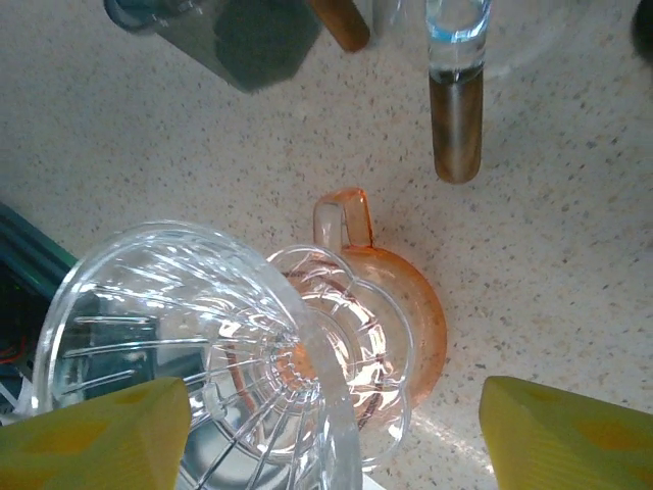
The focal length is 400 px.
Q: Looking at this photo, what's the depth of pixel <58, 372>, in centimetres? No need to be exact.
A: around 12 cm
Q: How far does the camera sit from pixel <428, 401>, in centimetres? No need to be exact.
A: around 23 cm
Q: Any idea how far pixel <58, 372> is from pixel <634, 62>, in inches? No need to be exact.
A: around 11 in
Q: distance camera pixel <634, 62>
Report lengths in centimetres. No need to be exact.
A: around 20 cm
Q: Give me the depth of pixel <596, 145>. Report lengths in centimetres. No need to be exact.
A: around 20 cm
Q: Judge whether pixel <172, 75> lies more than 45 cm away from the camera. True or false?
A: false
